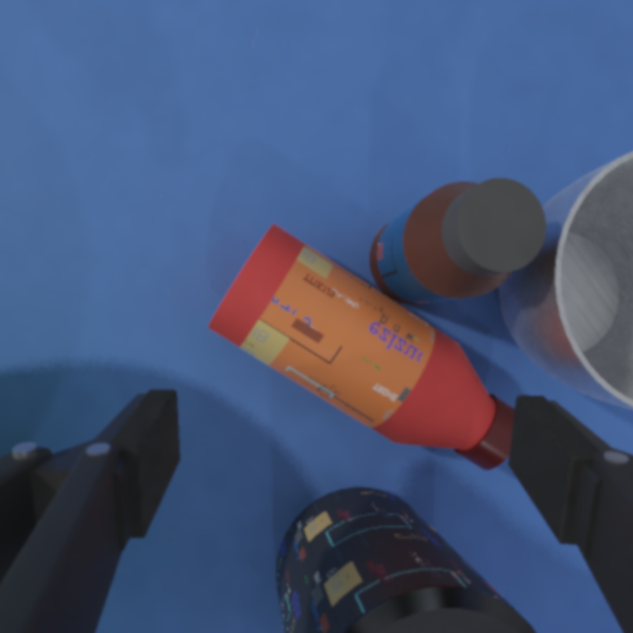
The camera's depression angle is 81 deg.
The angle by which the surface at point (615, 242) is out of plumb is 27 deg.
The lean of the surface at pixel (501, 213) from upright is 90 deg.
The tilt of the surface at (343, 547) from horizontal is 90 deg.
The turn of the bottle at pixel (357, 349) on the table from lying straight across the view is 32 deg.
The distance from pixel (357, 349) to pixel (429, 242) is 0.047m.
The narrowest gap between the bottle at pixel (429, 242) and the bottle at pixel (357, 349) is 0.006m.
